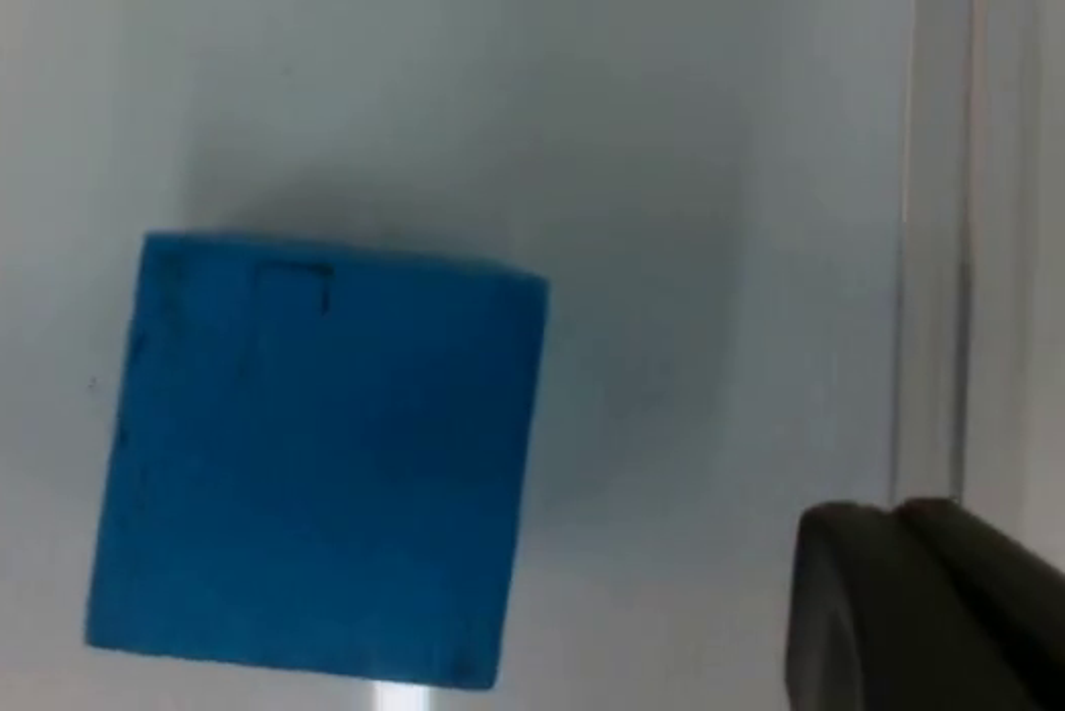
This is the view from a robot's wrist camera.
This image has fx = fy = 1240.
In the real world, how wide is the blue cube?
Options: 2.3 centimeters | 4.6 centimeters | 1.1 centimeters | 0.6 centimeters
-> 4.6 centimeters
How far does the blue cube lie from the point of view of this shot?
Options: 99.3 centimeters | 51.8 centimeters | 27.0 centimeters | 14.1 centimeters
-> 14.1 centimeters
